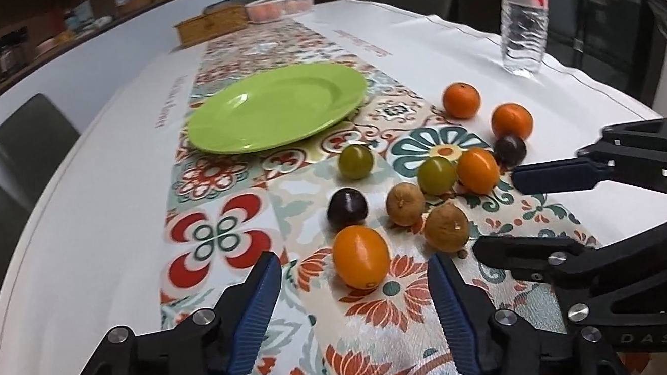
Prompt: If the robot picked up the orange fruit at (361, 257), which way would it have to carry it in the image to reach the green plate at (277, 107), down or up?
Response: up

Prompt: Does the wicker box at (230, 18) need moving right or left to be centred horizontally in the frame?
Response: right

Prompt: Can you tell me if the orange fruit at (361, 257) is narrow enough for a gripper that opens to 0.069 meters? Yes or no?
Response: yes

